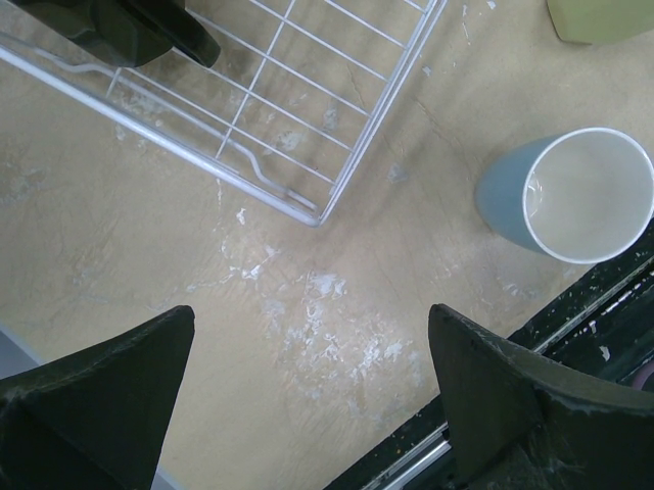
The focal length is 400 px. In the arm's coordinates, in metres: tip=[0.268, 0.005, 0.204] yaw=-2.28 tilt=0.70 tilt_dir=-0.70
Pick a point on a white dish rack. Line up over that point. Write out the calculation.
White dish rack: pixel (282, 117)
Going straight down, the gripper lands at: (320, 249)
Error right in the image ≈ -0.031 m
Error up in the image ≈ 0.108 m
Image right, in the arm's axes = (cos(yaw), sin(yaw)) = (cos(-2.28), sin(-2.28)) = (-0.651, -0.759)
Image up, in the arm's axes = (-sin(yaw), cos(yaw)) = (0.759, -0.651)
Move = error right * image right + error up * image up = -0.031 * (-0.651, -0.759) + 0.108 * (0.759, -0.651) = (0.102, -0.047) m
Target = tip + move = (0.268, 0.005) + (0.102, -0.047) = (0.370, -0.042) m
Length of the move = sqrt(0.102^2 + (-0.047)^2) = 0.112 m
Lined up before the move (within 0.02 m)? 0.112 >= 0.02, so no
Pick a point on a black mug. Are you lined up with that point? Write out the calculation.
Black mug: pixel (126, 33)
Going straight down, the gripper lands at: (320, 249)
Error right in the image ≈ -0.107 m
Error up in the image ≈ 0.134 m
Image right, in the arm's axes = (cos(yaw), sin(yaw)) = (cos(-2.28), sin(-2.28)) = (-0.651, -0.759)
Image up, in the arm's axes = (-sin(yaw), cos(yaw)) = (0.759, -0.651)
Move = error right * image right + error up * image up = -0.107 * (-0.651, -0.759) + 0.134 * (0.759, -0.651) = (0.171, -0.006) m
Target = tip + move = (0.268, 0.005) + (0.171, -0.006) = (0.439, -0.001) m
Length of the move = sqrt(0.171^2 + (-0.006)^2) = 0.171 m
Lined up (within 0.02 m)? 0.171 >= 0.02, so no
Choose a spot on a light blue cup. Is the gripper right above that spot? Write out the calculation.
Light blue cup: pixel (587, 178)
Going straight down, the gripper lands at: (320, 249)
Error right in the image ≈ 0.196 m
Error up in the image ≈ 0.060 m
Image right, in the arm's axes = (cos(yaw), sin(yaw)) = (cos(-2.28), sin(-2.28)) = (-0.651, -0.759)
Image up, in the arm's axes = (-sin(yaw), cos(yaw)) = (0.759, -0.651)
Move = error right * image right + error up * image up = 0.196 * (-0.651, -0.759) + 0.060 * (0.759, -0.651) = (-0.082, -0.188) m
Target = tip + move = (0.268, 0.005) + (-0.082, -0.188) = (0.186, -0.183) m
Length of the move = sqrt((-0.082)^2 + (-0.188)^2) = 0.205 m
Lined up (within 0.02 m)? 0.205 >= 0.02, so no
